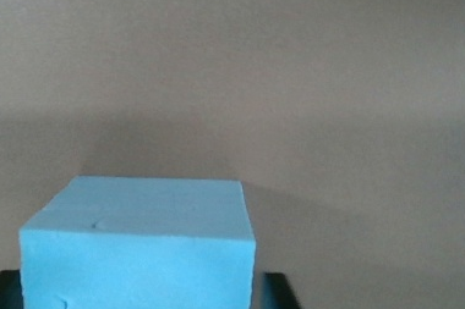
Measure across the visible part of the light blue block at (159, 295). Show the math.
True size ≈ 5.8 cm
Opposite edges: (25, 295), (250, 295)
Size in pixels = 250 - 25 = 225 px
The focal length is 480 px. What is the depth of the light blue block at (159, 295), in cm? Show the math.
Depth = focal length × true size / size in pixels = 480 × 5.8 / 225 = 12.4 cm
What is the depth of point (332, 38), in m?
0.163
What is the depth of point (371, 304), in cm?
17.6
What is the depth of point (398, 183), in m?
0.168
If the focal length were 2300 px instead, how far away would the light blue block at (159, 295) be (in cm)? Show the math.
Depth = focal length × true size / size in pixels = 2300 × 5.8 / 225 = 59.3 cm
